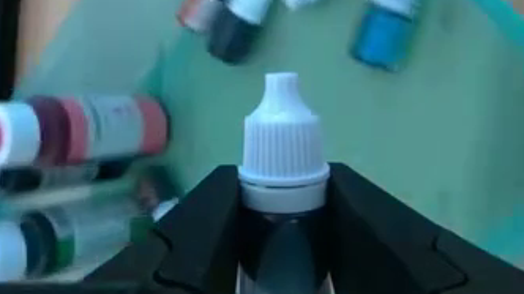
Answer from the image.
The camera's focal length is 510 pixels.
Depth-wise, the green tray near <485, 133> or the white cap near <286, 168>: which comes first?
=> The white cap.
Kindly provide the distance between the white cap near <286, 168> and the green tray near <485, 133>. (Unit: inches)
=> Looks like 5.3 inches.
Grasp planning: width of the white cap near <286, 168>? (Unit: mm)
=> That'd be about 14 millimetres.
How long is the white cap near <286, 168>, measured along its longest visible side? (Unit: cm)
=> 2.6 centimetres, roughly.
